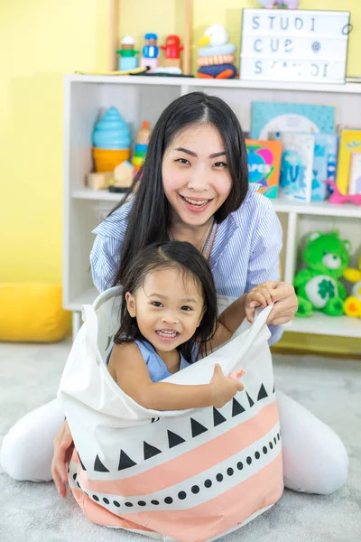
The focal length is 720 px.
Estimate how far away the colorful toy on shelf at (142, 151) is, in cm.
241.2
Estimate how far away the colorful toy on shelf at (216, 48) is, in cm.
227.0
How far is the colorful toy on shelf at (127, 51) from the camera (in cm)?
233.4
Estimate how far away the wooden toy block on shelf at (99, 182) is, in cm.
238.9
